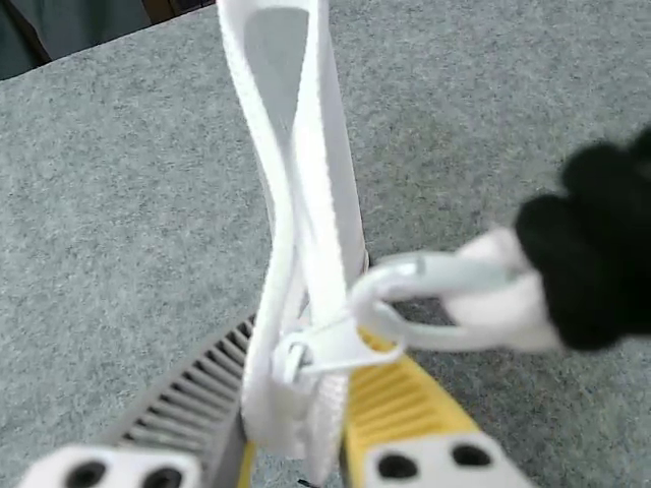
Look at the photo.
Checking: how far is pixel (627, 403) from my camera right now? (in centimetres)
25.6
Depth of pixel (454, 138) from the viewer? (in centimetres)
33.4
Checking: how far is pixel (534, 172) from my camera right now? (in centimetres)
31.7
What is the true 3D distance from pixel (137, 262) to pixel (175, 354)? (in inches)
2.8
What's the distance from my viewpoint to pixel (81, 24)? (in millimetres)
698
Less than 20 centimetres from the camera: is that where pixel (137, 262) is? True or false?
false
